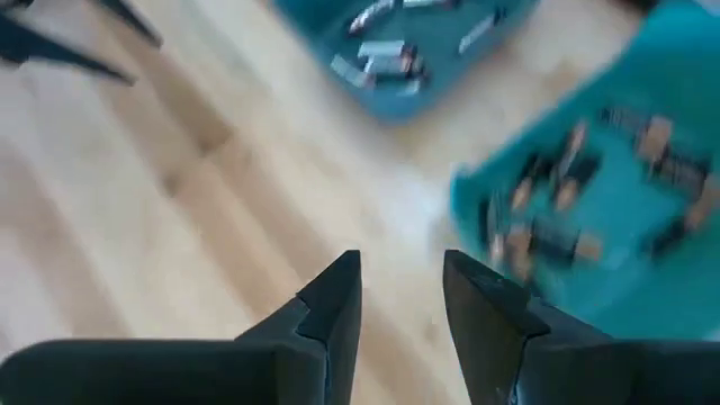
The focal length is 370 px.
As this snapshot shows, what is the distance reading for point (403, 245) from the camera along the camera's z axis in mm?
284

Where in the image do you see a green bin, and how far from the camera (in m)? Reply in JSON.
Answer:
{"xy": [614, 214], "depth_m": 0.264}

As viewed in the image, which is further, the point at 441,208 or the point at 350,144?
the point at 350,144

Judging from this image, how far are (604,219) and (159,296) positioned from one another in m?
0.35

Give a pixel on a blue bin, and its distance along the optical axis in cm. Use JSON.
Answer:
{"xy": [419, 82], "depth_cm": 30.1}

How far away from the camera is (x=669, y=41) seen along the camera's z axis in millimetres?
228

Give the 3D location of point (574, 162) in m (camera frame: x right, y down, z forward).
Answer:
(0.154, -0.032, 0.267)

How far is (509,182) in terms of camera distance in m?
0.28

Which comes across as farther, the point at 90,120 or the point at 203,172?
the point at 90,120

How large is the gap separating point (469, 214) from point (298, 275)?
13.9 cm

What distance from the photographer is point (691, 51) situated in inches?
8.97

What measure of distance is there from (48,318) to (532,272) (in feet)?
1.29

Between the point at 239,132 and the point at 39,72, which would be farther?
the point at 39,72

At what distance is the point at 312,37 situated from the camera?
32.3cm

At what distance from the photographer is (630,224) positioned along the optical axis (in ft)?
0.85

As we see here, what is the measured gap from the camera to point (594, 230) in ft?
0.86

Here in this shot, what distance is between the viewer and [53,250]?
1.062 feet

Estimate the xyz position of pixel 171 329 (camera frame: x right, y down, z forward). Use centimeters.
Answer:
(-15.5, 9.8, 29.4)

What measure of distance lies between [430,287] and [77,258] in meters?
0.30
